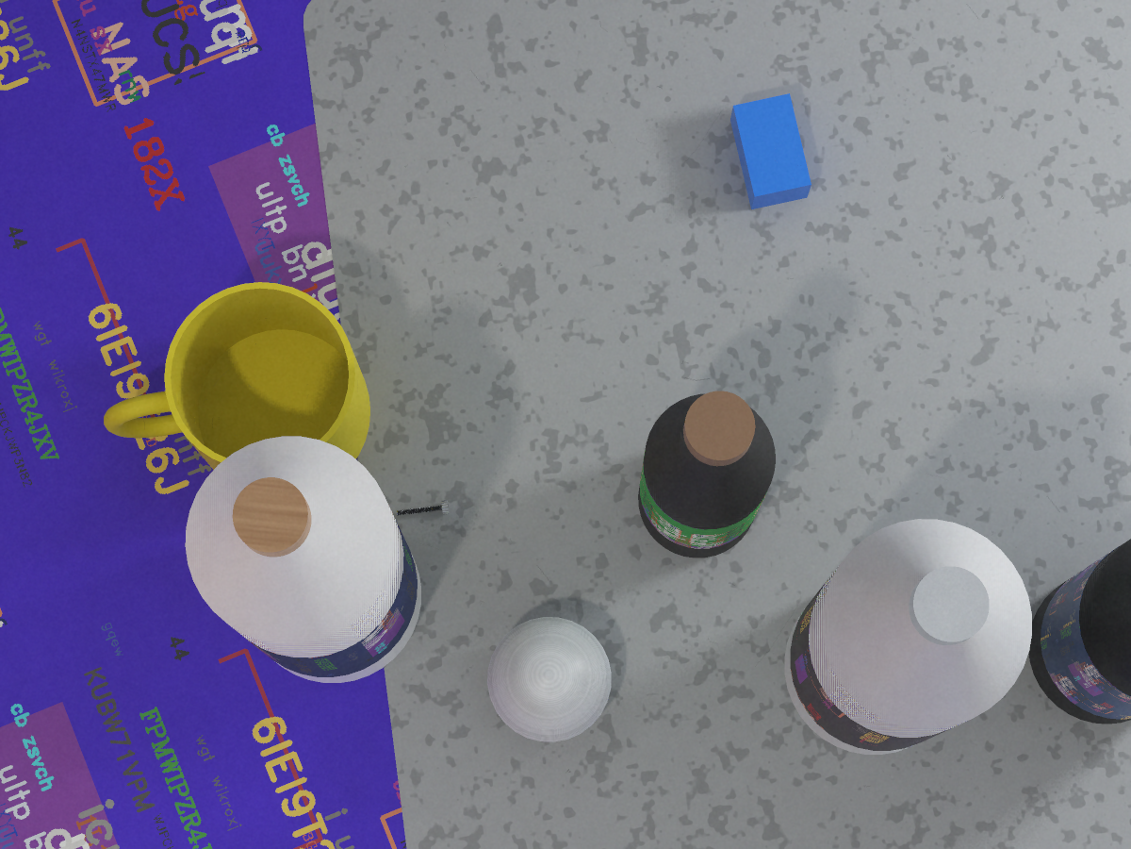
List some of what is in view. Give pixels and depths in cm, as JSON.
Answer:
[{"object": "block", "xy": [770, 151], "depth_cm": 147.9}, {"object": "bolt", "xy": [425, 509], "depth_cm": 147.4}]

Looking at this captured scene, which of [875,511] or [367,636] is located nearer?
[367,636]

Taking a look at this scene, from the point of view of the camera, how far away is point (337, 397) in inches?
58.41

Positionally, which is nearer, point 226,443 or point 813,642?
point 813,642

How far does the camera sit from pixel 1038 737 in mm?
1459

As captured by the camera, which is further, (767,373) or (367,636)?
(767,373)

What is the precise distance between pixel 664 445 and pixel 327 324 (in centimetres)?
19.5

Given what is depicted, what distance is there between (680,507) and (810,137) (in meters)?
0.266

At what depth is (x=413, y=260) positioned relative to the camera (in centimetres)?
149.9

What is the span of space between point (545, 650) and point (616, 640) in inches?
2.71

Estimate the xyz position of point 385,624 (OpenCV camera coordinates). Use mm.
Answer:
(-82, 90, 1332)

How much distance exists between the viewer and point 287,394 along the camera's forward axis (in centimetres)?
148.4

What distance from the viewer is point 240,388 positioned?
1485 millimetres

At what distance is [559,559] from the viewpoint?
1.474m

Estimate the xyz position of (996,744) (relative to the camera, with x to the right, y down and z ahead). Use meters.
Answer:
(0.214, 0.159, 1.459)

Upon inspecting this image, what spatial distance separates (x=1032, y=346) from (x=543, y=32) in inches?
11.74

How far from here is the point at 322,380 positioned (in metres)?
1.485

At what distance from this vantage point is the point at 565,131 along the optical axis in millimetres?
1510
